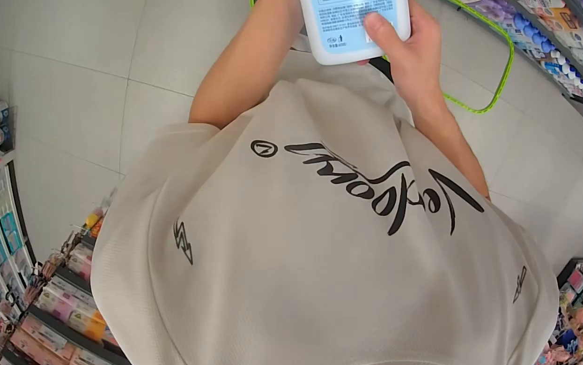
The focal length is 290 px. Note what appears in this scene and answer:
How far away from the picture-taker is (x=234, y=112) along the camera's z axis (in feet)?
1.139

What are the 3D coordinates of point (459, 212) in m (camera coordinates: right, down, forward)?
(0.146, 0.029, 0.220)

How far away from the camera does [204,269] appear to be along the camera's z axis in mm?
167

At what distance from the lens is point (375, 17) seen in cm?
19.9

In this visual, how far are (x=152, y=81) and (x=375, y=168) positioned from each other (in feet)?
4.891

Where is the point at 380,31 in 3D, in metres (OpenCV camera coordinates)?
(0.074, -0.123, 0.206)

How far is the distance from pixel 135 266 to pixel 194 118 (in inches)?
9.60

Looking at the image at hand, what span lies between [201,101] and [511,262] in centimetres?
38.4

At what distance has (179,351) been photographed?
0.460 feet

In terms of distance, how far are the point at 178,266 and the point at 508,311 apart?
24.3 centimetres

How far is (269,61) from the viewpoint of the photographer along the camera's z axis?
1.012 feet

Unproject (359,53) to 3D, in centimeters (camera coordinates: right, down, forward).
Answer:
(6.1, -11.5, 23.7)

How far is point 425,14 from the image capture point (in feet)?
0.701

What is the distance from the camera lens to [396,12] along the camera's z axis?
20.6 centimetres

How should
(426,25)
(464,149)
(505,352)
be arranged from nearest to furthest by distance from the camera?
(505,352), (426,25), (464,149)

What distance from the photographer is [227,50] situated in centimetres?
31.6

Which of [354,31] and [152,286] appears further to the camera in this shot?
[354,31]

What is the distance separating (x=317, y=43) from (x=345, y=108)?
4.22 inches

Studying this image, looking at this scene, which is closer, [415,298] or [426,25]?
[415,298]

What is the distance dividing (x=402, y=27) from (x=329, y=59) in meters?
0.077

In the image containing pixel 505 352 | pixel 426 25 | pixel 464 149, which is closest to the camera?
pixel 505 352

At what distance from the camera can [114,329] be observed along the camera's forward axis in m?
0.153
